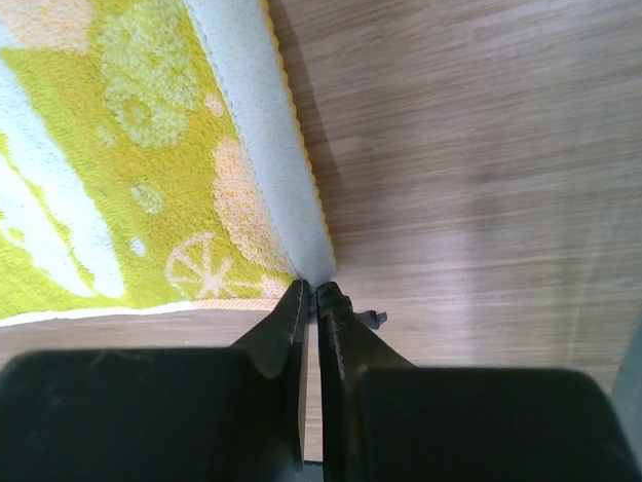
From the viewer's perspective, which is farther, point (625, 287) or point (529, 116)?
point (625, 287)

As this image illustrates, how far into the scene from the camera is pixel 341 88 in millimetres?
108

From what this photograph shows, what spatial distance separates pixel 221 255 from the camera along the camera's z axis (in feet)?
0.499

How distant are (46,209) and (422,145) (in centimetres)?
13.9

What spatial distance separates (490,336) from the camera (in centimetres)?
16.4

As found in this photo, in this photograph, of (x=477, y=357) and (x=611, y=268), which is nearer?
(x=611, y=268)

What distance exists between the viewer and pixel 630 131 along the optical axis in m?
0.101

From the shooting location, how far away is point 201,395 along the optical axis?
35mm

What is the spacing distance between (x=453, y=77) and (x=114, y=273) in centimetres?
15.0

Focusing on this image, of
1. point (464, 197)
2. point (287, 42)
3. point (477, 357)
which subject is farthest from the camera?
point (477, 357)

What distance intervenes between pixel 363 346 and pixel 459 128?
0.213ft

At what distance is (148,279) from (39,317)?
8.5 cm

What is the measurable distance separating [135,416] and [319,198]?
107 millimetres

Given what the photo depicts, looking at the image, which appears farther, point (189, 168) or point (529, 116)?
point (189, 168)

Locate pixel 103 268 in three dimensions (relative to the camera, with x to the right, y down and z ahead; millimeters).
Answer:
(-92, 12, 169)

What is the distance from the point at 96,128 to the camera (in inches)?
4.88

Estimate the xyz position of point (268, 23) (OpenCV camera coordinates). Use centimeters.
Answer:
(-1.3, -5.4, 9.9)

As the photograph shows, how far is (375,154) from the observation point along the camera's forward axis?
0.392 feet

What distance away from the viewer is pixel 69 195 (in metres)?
0.145

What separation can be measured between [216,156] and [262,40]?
0.038 metres

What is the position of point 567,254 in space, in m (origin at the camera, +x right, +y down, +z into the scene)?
(0.080, 0.004, 0.130)

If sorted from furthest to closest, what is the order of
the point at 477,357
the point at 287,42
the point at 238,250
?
1. the point at 477,357
2. the point at 238,250
3. the point at 287,42

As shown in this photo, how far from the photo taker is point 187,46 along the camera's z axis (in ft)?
0.340
